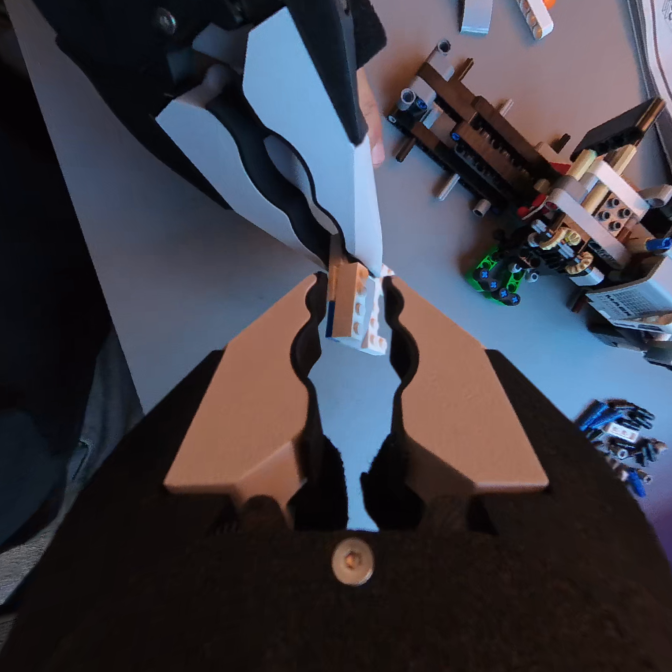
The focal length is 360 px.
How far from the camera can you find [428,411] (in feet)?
0.25

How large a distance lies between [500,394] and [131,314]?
19.5 centimetres

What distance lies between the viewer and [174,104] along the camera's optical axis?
0.401ft

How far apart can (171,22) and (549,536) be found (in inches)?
5.97

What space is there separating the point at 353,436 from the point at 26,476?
0.22 m

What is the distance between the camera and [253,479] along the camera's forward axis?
0.07 metres

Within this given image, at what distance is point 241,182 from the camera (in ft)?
0.45

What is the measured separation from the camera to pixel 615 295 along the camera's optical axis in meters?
0.17

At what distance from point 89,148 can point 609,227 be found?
0.27 meters

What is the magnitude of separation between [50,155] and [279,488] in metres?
0.29

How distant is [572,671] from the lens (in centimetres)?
4.1

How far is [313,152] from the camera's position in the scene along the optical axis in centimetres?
11.9

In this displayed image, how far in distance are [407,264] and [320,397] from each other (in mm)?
97

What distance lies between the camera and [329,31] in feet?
0.30

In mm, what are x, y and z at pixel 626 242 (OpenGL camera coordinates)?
(150, 48, -169)

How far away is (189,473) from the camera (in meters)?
0.07

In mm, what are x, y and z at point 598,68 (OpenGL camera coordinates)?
(160, 163, -195)

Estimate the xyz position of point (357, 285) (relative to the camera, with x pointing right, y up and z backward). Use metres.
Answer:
(0.010, 0.021, -0.145)
